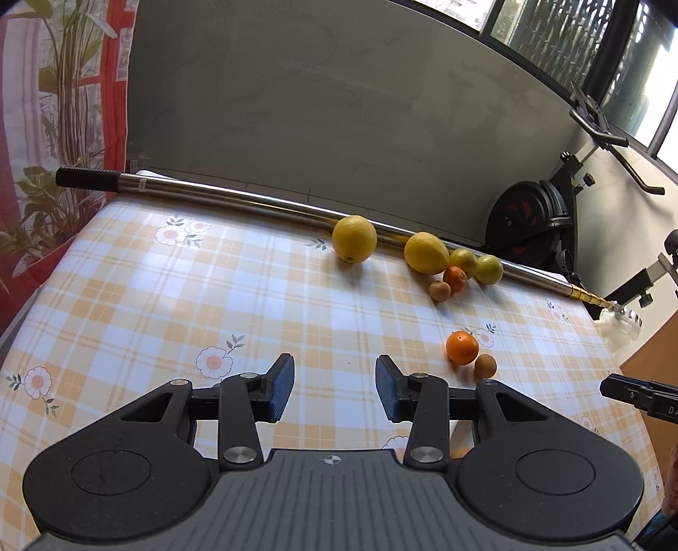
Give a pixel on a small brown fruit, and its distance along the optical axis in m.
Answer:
(485, 365), 0.314 m

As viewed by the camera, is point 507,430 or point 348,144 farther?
point 348,144

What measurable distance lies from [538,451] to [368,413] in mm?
218

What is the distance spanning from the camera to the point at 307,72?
3.467ft

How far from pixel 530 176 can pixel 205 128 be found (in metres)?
1.61

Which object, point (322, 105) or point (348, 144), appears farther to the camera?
point (348, 144)

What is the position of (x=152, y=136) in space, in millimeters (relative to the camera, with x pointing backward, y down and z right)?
(-1169, -692, -830)

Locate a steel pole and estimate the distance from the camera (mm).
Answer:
[212,193], 385 mm

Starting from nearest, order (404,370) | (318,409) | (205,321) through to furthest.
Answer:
(318,409) → (205,321) → (404,370)

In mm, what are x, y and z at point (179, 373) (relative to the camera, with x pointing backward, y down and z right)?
(-230, 70, -125)

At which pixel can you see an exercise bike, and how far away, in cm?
[534,221], 112.5 cm

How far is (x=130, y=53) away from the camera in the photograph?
2.855ft

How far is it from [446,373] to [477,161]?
4.447 feet

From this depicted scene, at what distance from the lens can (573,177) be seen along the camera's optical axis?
946mm

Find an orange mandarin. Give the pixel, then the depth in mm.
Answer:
(462, 348), 312 mm

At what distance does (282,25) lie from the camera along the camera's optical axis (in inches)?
35.55

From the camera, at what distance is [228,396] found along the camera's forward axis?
8.7 centimetres

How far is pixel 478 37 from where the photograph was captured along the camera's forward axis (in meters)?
0.98

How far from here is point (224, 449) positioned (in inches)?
2.45

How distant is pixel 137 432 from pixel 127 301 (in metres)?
0.25

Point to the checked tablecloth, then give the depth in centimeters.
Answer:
(169,305), 27.1 centimeters

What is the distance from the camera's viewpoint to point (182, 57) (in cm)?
94.4
